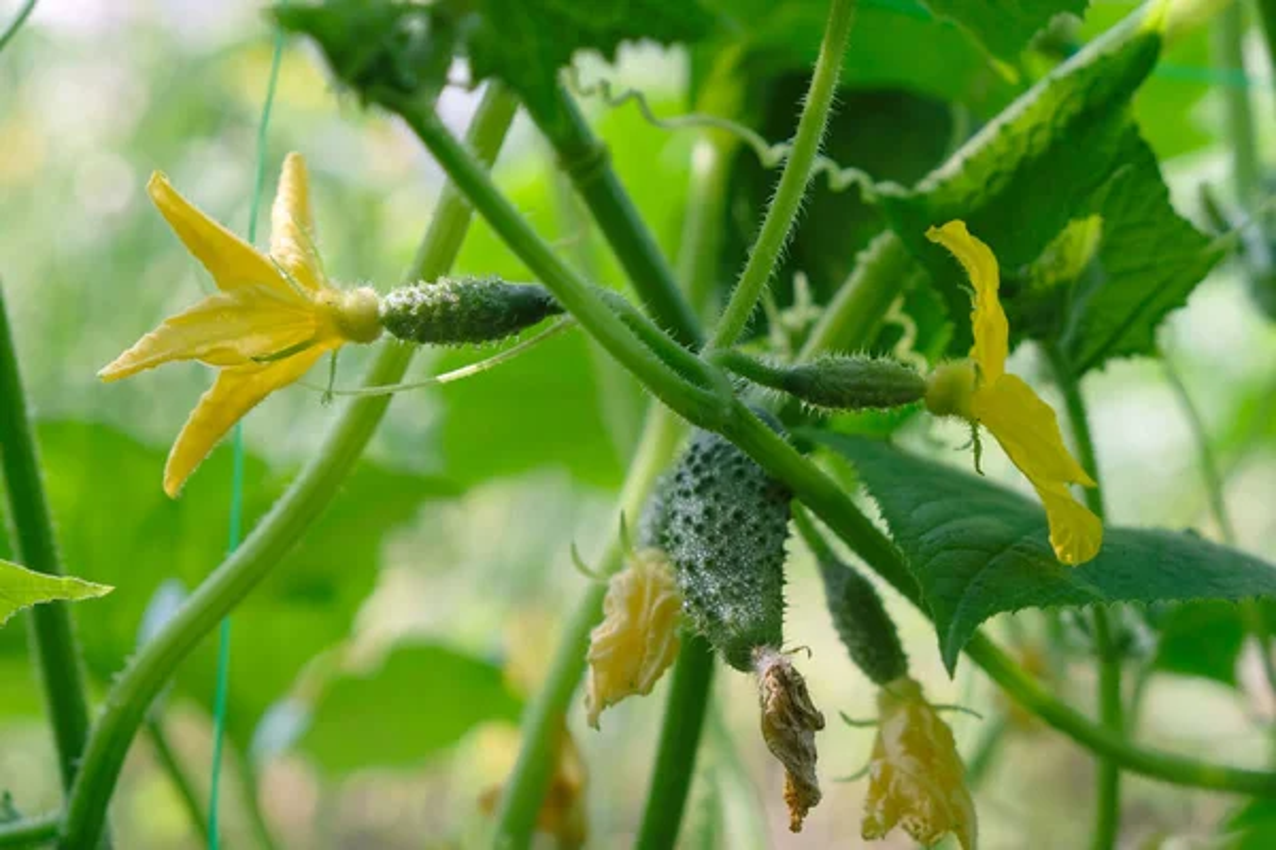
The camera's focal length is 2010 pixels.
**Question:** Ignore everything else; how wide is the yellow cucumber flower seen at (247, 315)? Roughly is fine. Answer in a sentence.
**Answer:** To grasp the yellow cucumber flower seen at (247, 315), the gripper must open about 5 centimetres.

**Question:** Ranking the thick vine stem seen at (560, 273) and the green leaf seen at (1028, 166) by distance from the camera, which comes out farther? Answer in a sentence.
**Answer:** In this photo, of the thick vine stem seen at (560, 273) and the green leaf seen at (1028, 166), the more distant one is the green leaf.

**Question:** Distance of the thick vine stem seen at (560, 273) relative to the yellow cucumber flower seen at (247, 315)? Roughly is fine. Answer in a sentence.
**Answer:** Between the yellow cucumber flower seen at (247, 315) and the thick vine stem seen at (560, 273), the distance is 5 centimetres.

